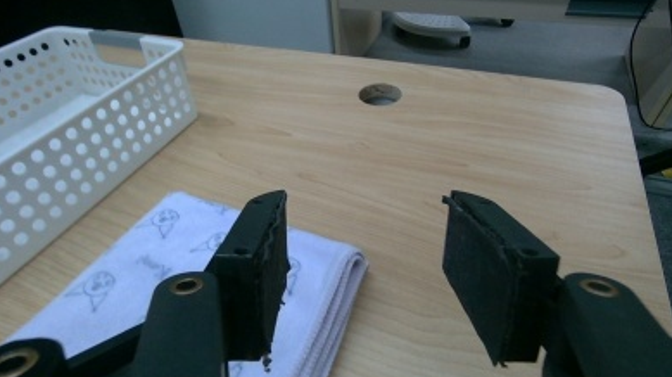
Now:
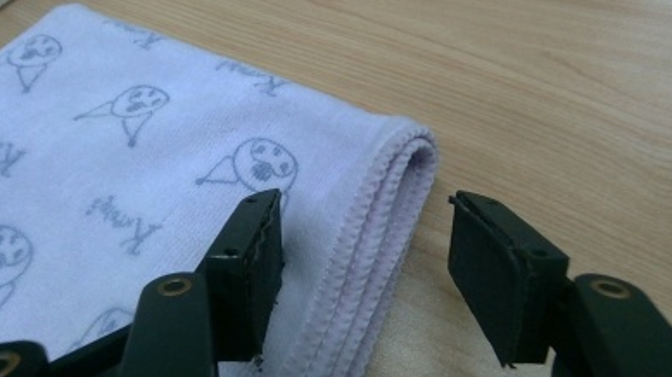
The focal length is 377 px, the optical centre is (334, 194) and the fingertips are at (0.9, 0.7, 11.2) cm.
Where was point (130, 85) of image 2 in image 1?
[215, 233]
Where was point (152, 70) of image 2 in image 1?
[226, 224]
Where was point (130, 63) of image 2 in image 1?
[214, 221]
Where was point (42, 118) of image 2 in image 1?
[174, 252]
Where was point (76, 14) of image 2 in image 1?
[183, 197]
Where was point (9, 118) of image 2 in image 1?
[159, 252]
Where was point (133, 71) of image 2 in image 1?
[216, 226]
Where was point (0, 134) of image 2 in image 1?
[157, 260]
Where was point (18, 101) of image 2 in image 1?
[161, 243]
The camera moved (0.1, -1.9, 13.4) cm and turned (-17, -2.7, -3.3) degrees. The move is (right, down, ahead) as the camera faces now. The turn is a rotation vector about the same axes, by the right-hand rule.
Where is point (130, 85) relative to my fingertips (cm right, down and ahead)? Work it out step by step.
Match in image 1: (215, 233)
Lens distortion: small
With the camera's turn undone = (215, 233) rotated by (17, 2.7, 3.3) degrees = (234, 114)
Parallax in x = 234 − 130 = 104 px
Pixels from centre = 234 − 334 = -100 px
Depth = (focal length × move right − pixels from centre × move ahead) ÷ parallax = (377 × 0.1 − (-100) × 13.4) ÷ 104 = (37.7 − (-1340)) ÷ 104 = 1377.7 ÷ 104 = 13.2 cm
Right of the camera = (x − centre x) × depth ÷ focal length = (130 − 334) × 13.2 ÷ 377 = -7.1 cm
Down from the camera = (y − centre y) × depth ÷ focal length = (85 − 194) × 13.2 ÷ 377 = -3.8 cm
From the fingertips = (right, down, depth) − fingertips = (-7.1, -3.8, 13.2) − (0.9, 0.7, 11.2) = (-8.0, -4.5, 2.0) cm
Between the fingers? no
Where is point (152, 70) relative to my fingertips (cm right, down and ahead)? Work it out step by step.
Match in image 1: (226, 224)
Lens distortion: small
With the camera's turn undone = (226, 224) rotated by (17, 2.7, 3.3) degrees = (245, 105)
Parallax in x = 245 − 152 = 93 px
Pixels from centre = 245 − 334 = -89 px
Depth = (focal length × move right − pixels from centre × move ahead) ÷ parallax = (377 × 0.1 − (-89) × 13.4) ÷ 93 = (37.7 − (-1192.6)) ÷ 93 = 1230.3 ÷ 93 = 13.2 cm
Right of the camera = (x − centre x) × depth ÷ focal length = (152 − 334) × 13.2 ÷ 377 = -6.4 cm
Down from the camera = (y − centre y) × depth ÷ focal length = (70 − 194) × 13.2 ÷ 377 = -4.3 cm
From the fingertips = (right, down, depth) − fingertips = (-6.4, -4.3, 13.2) − (0.9, 0.7, 11.2) = (-7.3, -5.0, 2.0) cm
Between the fingers? no
